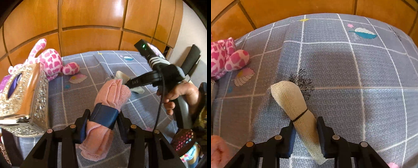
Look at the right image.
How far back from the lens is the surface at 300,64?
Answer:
17.0 cm
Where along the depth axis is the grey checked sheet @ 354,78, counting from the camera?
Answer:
15.0 cm
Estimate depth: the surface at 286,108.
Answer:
9.8 cm
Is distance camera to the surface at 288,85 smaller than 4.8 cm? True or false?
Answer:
false
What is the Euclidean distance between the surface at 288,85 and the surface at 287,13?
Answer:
31.7 cm
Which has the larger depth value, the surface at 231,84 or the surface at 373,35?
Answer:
the surface at 373,35
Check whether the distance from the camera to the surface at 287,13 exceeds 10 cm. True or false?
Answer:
true
